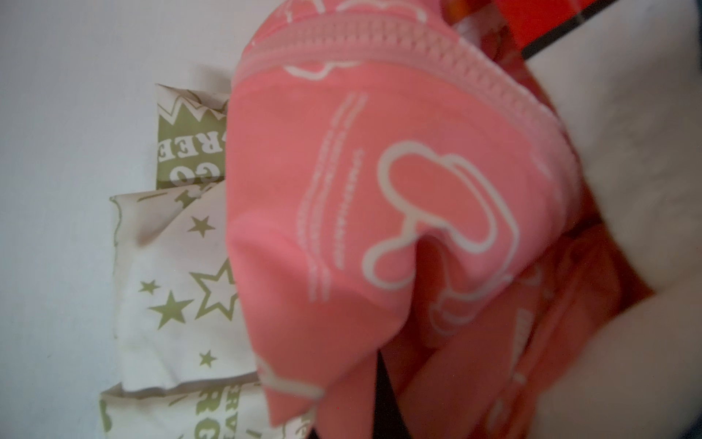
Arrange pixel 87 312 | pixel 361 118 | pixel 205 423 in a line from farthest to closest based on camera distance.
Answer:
1. pixel 87 312
2. pixel 205 423
3. pixel 361 118

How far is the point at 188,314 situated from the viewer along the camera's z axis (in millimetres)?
108

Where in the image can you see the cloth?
[342,212]

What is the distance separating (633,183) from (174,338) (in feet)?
0.557

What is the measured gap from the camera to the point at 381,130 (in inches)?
2.45

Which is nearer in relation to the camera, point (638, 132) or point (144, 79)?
point (638, 132)

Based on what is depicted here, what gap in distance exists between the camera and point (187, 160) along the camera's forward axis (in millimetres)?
123

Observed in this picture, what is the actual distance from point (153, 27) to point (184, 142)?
0.284 feet

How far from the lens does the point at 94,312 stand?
0.435ft

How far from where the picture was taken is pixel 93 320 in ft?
0.434

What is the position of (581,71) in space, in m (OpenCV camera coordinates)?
(0.062, -0.037, 0.068)

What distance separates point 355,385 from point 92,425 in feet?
0.527

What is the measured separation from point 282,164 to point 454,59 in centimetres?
5.1

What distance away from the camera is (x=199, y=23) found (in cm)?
15.8

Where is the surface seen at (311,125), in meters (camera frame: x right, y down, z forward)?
(-0.012, -0.021, 0.064)

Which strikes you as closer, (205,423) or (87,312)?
(205,423)

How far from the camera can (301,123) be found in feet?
0.212

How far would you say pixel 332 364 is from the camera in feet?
0.215
